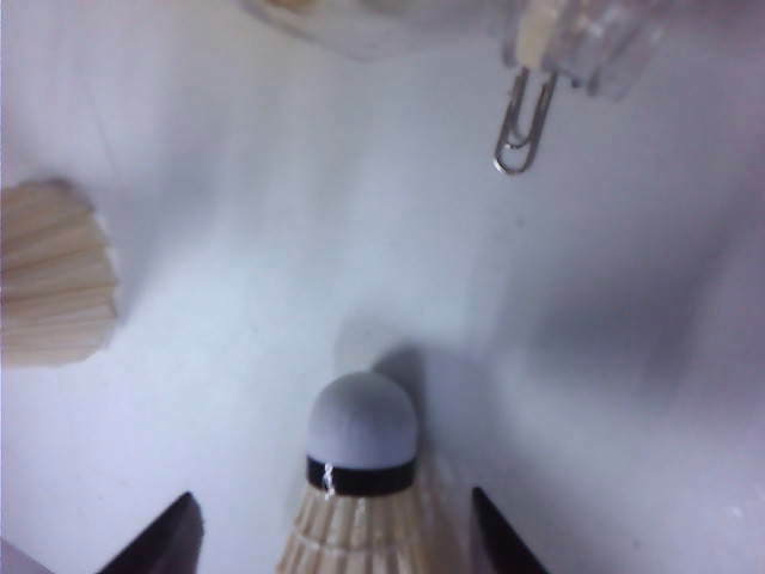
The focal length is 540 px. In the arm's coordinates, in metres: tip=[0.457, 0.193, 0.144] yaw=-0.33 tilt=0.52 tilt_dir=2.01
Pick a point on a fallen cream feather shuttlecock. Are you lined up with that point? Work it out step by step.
Fallen cream feather shuttlecock: at (360, 480)
Spot straight below the gripper: (410, 418)
Offset right in the image ≈ -0.008 m
Offset up in the image ≈ -0.011 m
Image right, in the arm's axes = (cos(yaw), sin(yaw)) = (cos(-0.33), sin(-0.33)) = (0.946, -0.324)
Image up, in the arm's axes = (-sin(yaw), cos(yaw)) = (0.324, 0.946)
Move = offset right · image right + offset up · image up = -0.008 · (0.946, -0.324) + (-0.011) · (0.324, 0.946) = (-0.011, -0.008) m
Goal = tip + move = (0.457, 0.193) + (-0.011, -0.008) = (0.446, 0.185) m
Length of the move = √((-0.011)² + (-0.008)²) = 0.014 m
Lined up (within 0.02 m)? 0.014 < 0.02, so yes
